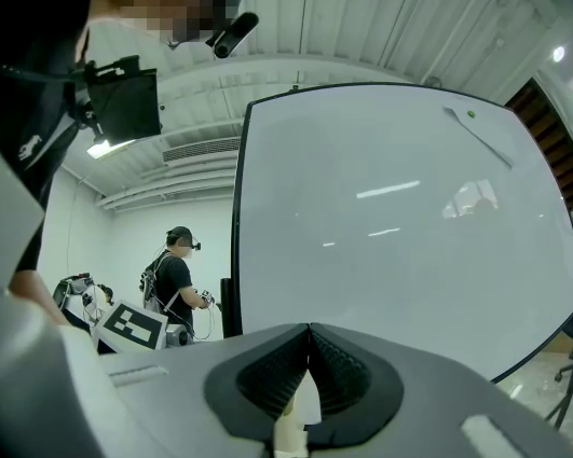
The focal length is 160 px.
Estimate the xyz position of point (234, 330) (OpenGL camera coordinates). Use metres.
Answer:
(-0.106, -0.194, -0.280)

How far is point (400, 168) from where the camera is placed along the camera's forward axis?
0.295 m

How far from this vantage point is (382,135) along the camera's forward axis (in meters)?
0.331

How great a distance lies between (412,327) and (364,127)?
18.12 inches

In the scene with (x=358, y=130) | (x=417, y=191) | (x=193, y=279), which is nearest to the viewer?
(x=417, y=191)

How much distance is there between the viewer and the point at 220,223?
2.395m

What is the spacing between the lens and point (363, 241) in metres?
0.277

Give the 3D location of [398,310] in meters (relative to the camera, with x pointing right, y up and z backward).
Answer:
(0.195, -0.144, -0.223)

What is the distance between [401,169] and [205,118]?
205.4 centimetres

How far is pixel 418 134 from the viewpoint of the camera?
306mm

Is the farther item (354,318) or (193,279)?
(193,279)

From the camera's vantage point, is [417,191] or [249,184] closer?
[417,191]

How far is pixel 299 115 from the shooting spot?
417 millimetres

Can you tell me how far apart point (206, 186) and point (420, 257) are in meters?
2.526

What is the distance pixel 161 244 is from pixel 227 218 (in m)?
1.212

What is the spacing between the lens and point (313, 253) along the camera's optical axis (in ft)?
0.970

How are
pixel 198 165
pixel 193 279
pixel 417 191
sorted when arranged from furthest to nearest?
pixel 193 279, pixel 198 165, pixel 417 191

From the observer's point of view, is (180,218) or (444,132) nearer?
(444,132)

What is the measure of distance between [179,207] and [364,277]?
2.956 metres

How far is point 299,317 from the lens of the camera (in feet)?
0.877

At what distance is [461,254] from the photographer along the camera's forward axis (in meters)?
0.209

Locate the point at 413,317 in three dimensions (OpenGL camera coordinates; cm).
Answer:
(22.4, -15.6, -21.1)

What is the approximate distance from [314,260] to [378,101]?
0.489 meters
